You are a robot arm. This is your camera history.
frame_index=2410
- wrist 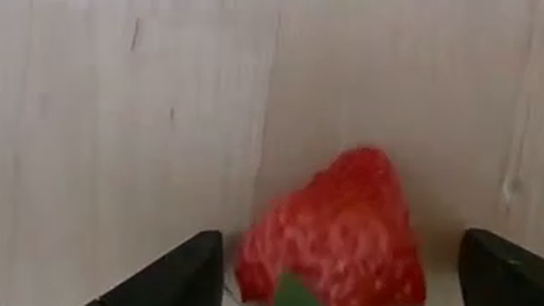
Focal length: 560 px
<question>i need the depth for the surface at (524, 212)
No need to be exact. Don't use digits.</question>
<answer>one hundred millimetres</answer>
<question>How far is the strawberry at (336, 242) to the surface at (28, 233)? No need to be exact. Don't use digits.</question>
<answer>fifty-six millimetres</answer>
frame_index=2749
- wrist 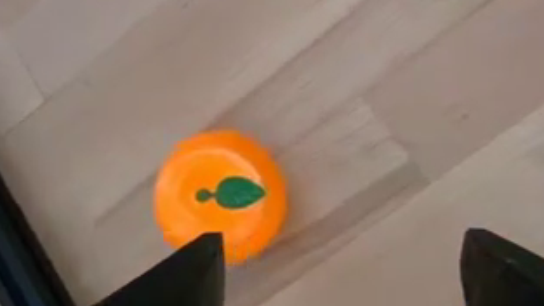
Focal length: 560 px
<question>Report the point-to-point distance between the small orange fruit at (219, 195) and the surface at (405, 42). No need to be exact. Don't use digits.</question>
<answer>one hundred millimetres</answer>
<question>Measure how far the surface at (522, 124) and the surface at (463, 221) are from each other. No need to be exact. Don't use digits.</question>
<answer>forty-five millimetres</answer>
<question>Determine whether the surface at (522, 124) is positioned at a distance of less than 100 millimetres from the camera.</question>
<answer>no</answer>
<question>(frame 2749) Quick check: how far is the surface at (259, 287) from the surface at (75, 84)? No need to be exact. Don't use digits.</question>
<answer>one hundred twenty-one millimetres</answer>
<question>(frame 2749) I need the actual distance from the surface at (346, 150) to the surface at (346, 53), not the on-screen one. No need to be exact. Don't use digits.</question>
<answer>forty-one millimetres</answer>
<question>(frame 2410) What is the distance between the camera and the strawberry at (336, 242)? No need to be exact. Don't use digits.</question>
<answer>eighty-six millimetres</answer>
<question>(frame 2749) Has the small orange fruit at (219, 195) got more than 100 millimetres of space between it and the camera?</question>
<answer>yes</answer>
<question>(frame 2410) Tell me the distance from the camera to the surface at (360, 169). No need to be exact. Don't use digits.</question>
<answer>ninety-five millimetres</answer>
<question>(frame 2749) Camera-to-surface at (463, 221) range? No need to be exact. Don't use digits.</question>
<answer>two hundred seventeen millimetres</answer>
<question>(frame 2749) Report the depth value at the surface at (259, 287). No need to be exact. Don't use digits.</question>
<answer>two hundred twenty-six millimetres</answer>
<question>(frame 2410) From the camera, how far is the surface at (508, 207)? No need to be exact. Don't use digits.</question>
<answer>one hundred millimetres</answer>
